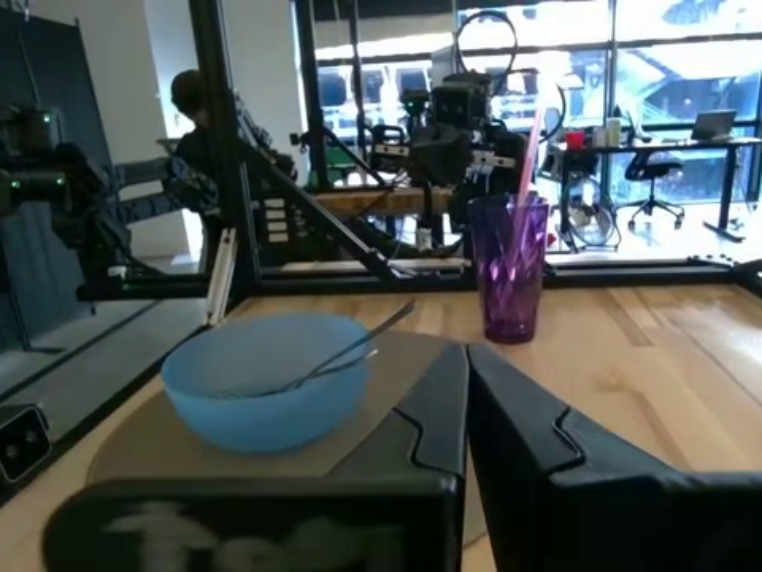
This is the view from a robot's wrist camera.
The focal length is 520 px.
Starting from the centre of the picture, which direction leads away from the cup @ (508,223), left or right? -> Left
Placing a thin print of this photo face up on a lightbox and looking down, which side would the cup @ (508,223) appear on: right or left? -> Right
